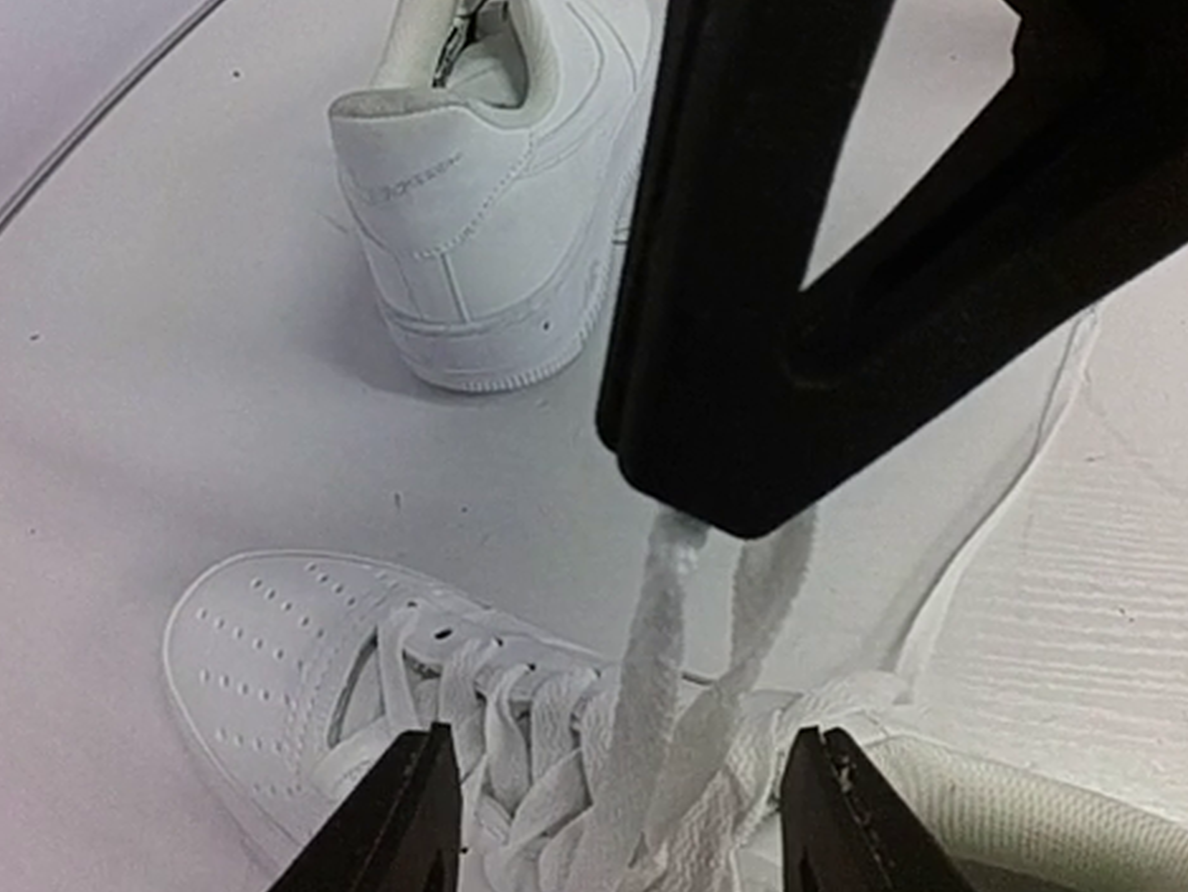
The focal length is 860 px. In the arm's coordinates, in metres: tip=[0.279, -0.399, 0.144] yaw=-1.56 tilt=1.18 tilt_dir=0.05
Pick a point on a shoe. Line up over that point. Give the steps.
Shoe: at (487, 150)
Going straight down, the gripper lands at: (654, 808)
Error right in the picture ~ -0.045 m
Error up in the picture ~ 0.169 m
Picture right, in the arm's axes = (cos(yaw), sin(yaw)) = (cos(-1.56), sin(-1.56)) = (0.011, -1.000)
Picture up, in the arm's axes = (-sin(yaw), cos(yaw)) = (1.000, 0.011)
Move = error right * picture right + error up * picture up = -0.045 * (0.011, -1.000) + 0.169 * (1.000, 0.011) = (0.169, 0.047) m
Target = tip + move = (0.279, -0.399) + (0.169, 0.047) = (0.448, -0.352) m
Distance to move = sqrt(0.169**2 + 0.047**2) = 0.175 m
Lined up before moving (within 0.02 m)? 0.175 >= 0.02, so no
